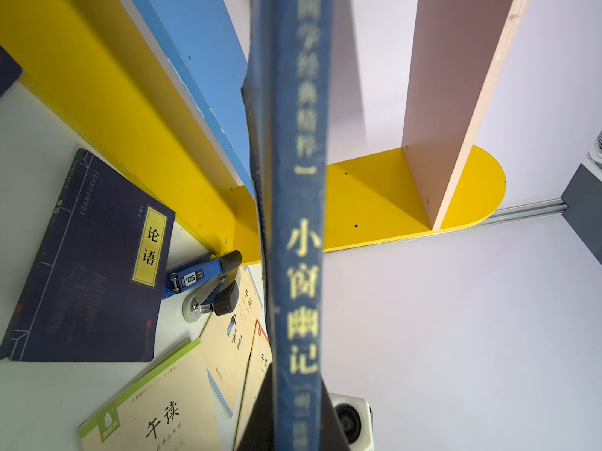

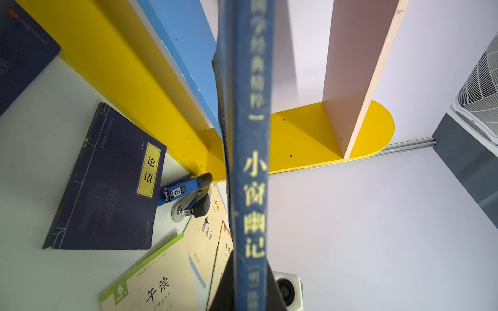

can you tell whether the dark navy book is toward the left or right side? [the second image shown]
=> Left.
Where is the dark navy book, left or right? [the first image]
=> Left.
